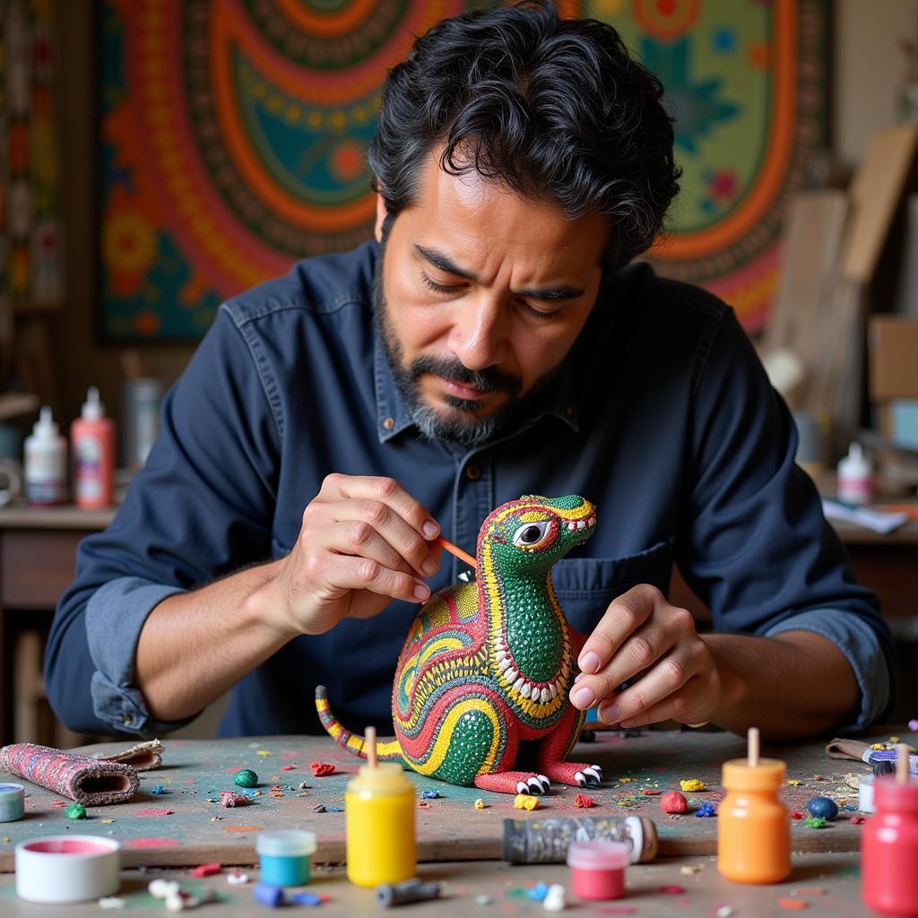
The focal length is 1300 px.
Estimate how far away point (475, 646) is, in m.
1.158
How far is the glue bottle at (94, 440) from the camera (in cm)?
254.5
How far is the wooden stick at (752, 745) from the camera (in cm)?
97.3
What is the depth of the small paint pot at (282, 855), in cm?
93.9
